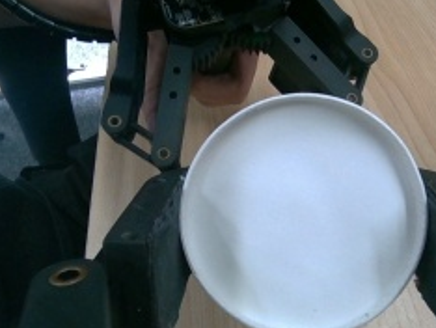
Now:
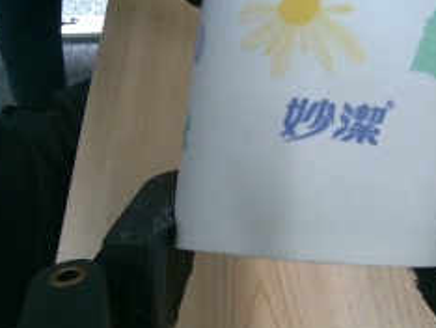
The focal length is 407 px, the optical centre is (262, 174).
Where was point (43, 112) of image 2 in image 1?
[58, 171]
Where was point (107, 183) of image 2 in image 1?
hidden
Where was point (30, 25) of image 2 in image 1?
[39, 89]
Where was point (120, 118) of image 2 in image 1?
[126, 179]
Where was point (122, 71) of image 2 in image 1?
hidden
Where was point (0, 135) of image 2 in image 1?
[20, 201]
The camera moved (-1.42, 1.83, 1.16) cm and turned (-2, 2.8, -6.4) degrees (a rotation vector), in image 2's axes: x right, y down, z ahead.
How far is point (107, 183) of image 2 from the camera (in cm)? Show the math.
In image 1: hidden, so can't triangulate
Estimated depth ≈ 22.8 cm
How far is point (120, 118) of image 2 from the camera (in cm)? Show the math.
In image 1: (126, 179)
Lens distortion: small
Corrected for the turn = (126, 179) rotated by (2, -2.8, 6.4) degrees = (105, 148)
Parallax in y = 148 - 118 = 30 px
Pixels from centre = 148 - 174 = -26 px
Depth = (focal length * move down - pixels from centre * move ahead) / parallax = (407 * 1.83 - (-26) * 1.16) / 30 = (744.81 - (-30.16)) / 30 = 774.97 / 30 = 25.8 cm
